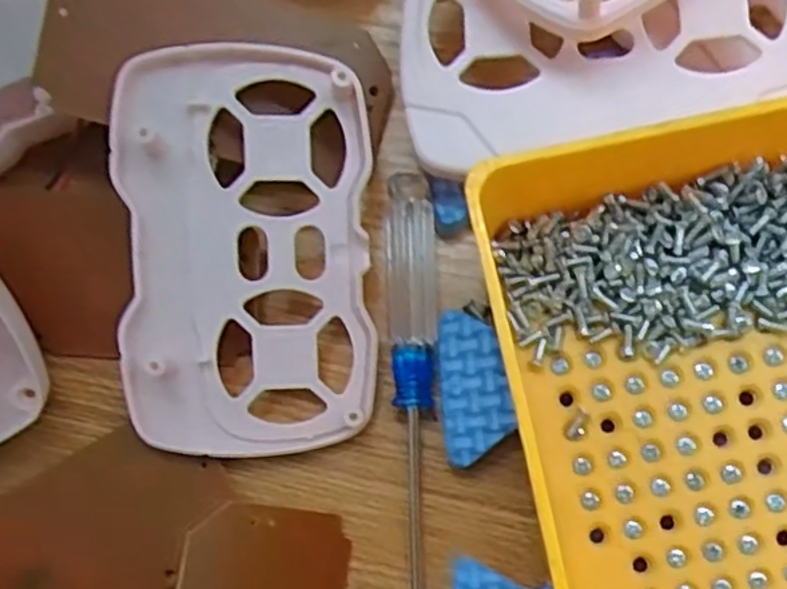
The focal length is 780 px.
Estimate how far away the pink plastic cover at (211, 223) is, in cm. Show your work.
Edge pixels: (238, 44), (248, 457)
Physical span: about 9.1 cm
Span in pixels = sqrt((248 - 238)^2 + (457 - 44)^2) = 413 px
Distance from the camera = focal length * physical span / span in pixels = 780 * 9.1 / 413 = 17.2 cm
